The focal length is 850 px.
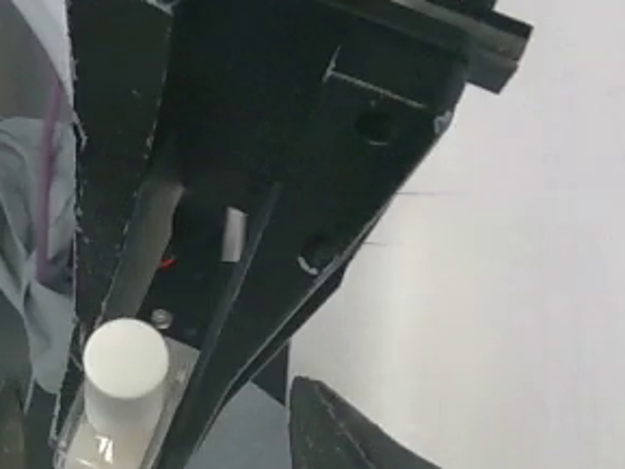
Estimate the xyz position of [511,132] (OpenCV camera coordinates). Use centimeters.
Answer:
(13.7, -7.0, 63.6)

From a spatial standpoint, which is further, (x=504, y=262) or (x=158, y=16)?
(x=504, y=262)

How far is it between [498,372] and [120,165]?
0.41 metres

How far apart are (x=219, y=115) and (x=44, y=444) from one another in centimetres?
38.6

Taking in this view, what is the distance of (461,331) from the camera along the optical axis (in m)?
0.55

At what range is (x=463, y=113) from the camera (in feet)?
2.12

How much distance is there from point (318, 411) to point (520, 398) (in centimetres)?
42.7

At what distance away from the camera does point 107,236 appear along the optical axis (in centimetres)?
18.1

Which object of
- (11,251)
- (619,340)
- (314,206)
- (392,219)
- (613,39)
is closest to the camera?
(314,206)

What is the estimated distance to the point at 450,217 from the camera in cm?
59.8

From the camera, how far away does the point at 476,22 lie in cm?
15.6

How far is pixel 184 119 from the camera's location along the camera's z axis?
0.584 ft

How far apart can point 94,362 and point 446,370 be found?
41.2cm

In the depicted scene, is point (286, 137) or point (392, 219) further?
point (392, 219)

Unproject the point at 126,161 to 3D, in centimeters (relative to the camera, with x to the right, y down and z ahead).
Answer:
(-3.8, -1.5, 17.1)

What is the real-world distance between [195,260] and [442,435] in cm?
19.2

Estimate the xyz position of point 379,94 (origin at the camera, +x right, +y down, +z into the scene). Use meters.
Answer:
(0.010, -0.023, 0.146)

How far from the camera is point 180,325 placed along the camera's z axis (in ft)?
1.77

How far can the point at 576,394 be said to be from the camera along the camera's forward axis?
1.748 feet

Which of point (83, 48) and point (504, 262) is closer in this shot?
point (83, 48)

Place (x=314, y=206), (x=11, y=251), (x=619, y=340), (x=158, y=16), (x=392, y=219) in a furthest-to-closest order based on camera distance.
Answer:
(x=392, y=219)
(x=619, y=340)
(x=11, y=251)
(x=314, y=206)
(x=158, y=16)

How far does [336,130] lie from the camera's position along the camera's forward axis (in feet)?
0.51

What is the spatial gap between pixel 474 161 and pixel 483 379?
0.16m
